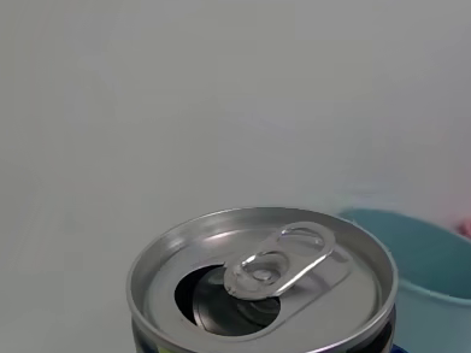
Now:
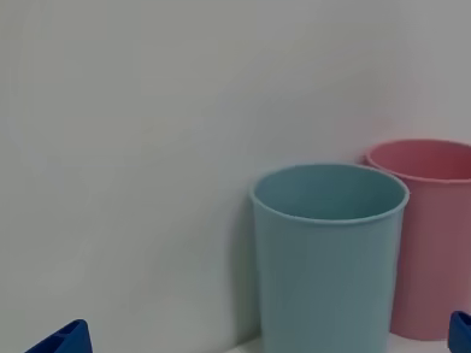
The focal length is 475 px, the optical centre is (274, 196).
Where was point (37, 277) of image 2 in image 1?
[70, 231]
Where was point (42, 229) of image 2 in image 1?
[94, 179]
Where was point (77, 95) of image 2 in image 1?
[185, 43]
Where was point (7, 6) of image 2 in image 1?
out of view
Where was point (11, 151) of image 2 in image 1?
[92, 79]
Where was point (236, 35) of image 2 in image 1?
[377, 37]
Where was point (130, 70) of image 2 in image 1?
[251, 35]
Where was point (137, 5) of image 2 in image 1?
out of view
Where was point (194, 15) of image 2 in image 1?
out of view
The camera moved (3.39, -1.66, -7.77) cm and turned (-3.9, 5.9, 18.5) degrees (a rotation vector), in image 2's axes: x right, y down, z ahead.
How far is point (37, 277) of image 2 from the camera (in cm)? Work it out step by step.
In image 1: (70, 231)
Lens distortion: small
With the camera's turn undone = (70, 231) rotated by (3.9, -5.9, -18.5) degrees = (30, 274)
Shift in x = 30 - 37 = -7 px, too small to triangulate
Depth ≈ 43.5 cm
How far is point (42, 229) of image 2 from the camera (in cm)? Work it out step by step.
In image 1: (94, 179)
Lens distortion: small
With the camera's turn undone = (94, 179) rotated by (3.9, -5.9, -18.5) degrees = (35, 214)
Shift in y = 214 - 229 = -15 px
Pixels from centre = 214 - 196 = 18 px
Depth = (focal length · move down - pixels from centre · move ahead) / shift = (475 · (-1.66) - 18 · (-7.77)) / (-15) = (-788.5 - (-139.86)) / (-15) = -648.64 / (-15) = 43.2 cm
